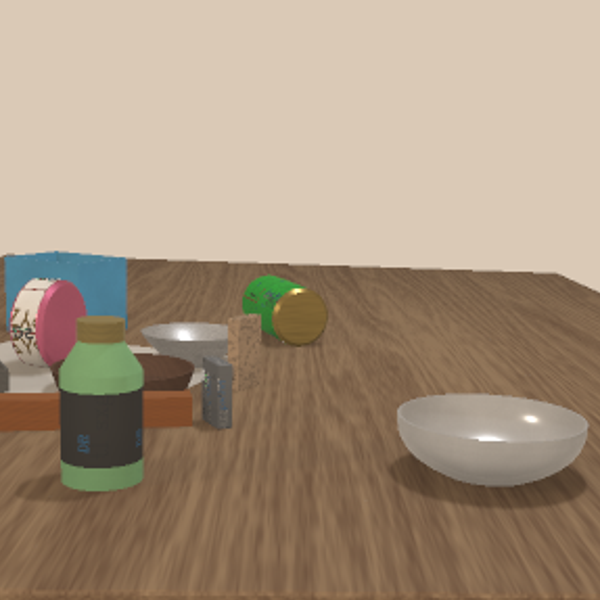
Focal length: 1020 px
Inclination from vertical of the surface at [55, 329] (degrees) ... 0 deg
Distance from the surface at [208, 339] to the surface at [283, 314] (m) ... 0.10m
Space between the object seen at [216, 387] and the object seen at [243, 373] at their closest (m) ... 0.09m
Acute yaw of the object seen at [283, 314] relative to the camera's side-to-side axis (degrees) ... 70 deg
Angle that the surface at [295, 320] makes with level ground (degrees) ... 90 deg
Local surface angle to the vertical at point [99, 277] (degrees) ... 0 deg
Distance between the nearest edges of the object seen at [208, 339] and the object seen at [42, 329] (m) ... 0.05m
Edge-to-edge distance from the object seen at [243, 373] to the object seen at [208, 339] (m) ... 0.05m
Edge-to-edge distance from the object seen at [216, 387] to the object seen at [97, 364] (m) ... 0.11m
